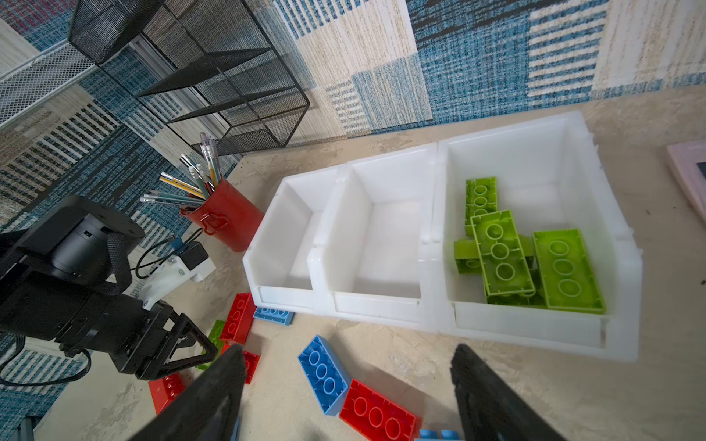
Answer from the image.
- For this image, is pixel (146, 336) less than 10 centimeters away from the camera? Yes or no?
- No
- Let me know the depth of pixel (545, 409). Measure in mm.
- About 182 millimeters
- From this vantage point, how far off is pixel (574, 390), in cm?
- About 18.1 centimeters
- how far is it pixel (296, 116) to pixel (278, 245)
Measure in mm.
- About 277 millimeters
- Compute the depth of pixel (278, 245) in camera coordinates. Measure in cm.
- About 36.8 centimeters
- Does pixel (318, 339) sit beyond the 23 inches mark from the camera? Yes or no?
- No
